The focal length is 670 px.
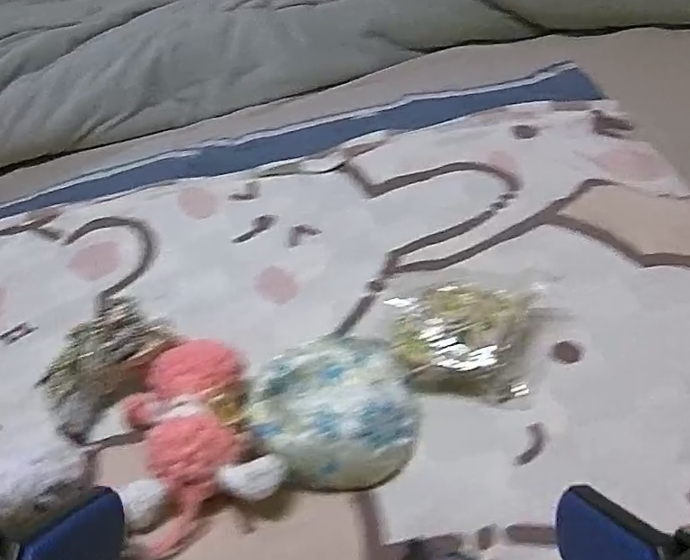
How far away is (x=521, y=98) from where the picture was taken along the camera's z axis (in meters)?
0.65

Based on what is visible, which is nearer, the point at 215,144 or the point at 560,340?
the point at 560,340

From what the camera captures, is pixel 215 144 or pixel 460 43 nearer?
pixel 215 144

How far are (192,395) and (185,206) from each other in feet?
0.80

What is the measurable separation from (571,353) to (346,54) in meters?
0.50

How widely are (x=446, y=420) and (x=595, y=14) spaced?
2.053 feet

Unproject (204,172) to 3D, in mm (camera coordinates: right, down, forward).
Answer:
(-134, -104, 633)

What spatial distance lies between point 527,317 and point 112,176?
46.7cm

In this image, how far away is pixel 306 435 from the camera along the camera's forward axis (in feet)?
1.15

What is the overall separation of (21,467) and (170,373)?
10.8 centimetres

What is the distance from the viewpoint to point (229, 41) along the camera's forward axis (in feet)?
2.48

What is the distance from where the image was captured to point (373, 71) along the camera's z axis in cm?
77.3

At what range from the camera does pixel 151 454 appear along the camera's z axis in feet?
1.15

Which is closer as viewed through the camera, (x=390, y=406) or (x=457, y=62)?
(x=390, y=406)

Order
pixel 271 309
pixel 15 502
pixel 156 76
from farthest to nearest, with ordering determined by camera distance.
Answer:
pixel 156 76 > pixel 271 309 > pixel 15 502

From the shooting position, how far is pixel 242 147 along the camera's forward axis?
67.2cm

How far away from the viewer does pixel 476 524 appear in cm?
32.2

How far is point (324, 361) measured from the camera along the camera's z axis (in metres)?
0.38

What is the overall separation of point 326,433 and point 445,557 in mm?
102

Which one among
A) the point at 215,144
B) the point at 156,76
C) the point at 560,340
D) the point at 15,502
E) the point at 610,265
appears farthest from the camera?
the point at 156,76

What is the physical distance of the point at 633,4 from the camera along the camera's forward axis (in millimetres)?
755

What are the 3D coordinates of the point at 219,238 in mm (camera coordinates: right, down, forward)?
(-104, -35, 553)

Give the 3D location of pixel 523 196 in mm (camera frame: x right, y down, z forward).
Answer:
(140, -67, 518)
